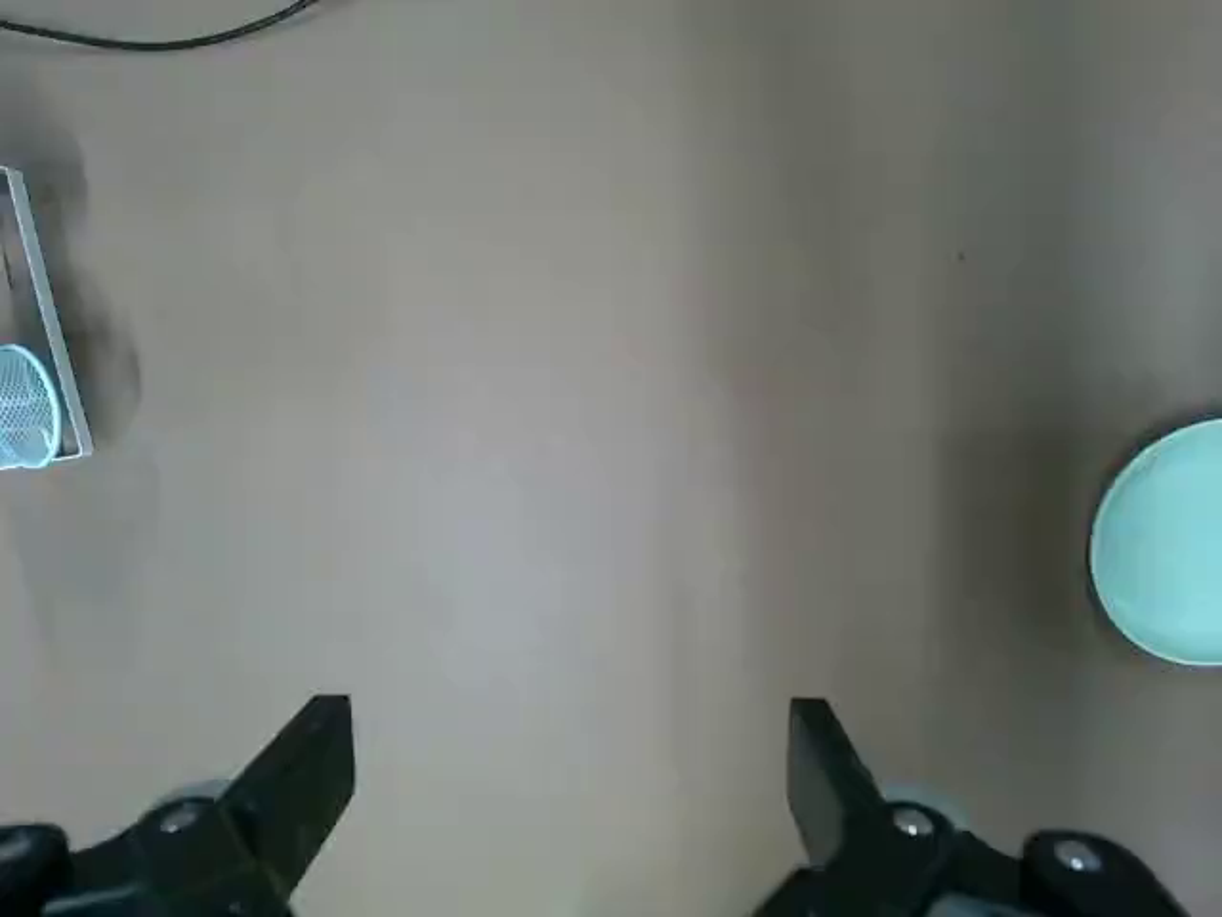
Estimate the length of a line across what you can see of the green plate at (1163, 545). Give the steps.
Real span: about 18.3 cm
Opposite edges: (1154, 432), (1154, 656)
Span in the image = 656 - 432 = 224 px
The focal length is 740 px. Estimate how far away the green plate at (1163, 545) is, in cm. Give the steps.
Depth = focal length * real span / span in the image = 740 * 18.3 / 224 = 60.5 cm
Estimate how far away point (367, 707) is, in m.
0.640
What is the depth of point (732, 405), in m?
0.594
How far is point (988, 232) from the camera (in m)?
0.569
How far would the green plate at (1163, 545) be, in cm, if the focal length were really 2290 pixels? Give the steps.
Depth = focal length * real span / span in the image = 2290 * 18.3 / 224 = 187.1 cm
